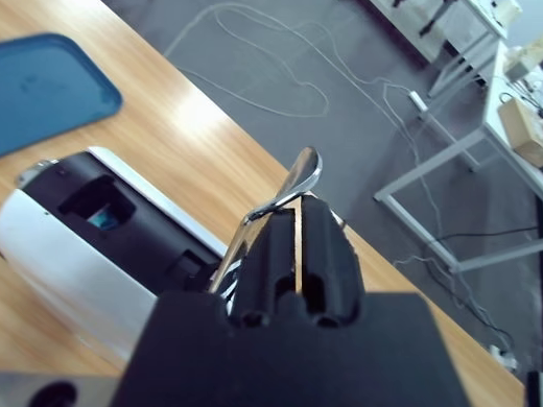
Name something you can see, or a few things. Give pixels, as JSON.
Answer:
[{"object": "chrome lever", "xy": [291, 192]}]

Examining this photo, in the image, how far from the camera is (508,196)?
2.811 metres

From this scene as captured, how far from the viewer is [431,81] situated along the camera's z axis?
10.413 feet

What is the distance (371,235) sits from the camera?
174.8 centimetres

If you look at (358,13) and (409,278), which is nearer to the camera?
(409,278)

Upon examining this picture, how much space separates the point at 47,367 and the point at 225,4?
7.566 feet

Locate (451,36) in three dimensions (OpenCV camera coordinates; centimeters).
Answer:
(212.4, -197.9, 363.0)

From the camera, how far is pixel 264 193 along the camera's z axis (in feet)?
1.865

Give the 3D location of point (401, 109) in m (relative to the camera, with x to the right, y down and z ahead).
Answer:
(1.095, -0.795, 2.598)

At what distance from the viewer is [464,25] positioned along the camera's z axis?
3510 millimetres

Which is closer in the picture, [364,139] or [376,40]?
[364,139]

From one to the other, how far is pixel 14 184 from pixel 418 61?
369.6cm

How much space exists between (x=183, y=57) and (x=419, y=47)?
2.686 m

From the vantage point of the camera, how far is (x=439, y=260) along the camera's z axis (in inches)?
75.04

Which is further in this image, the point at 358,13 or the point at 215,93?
the point at 358,13

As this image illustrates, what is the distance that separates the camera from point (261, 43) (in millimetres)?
2099

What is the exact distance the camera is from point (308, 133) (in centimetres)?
190.4

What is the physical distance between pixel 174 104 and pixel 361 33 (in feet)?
9.494
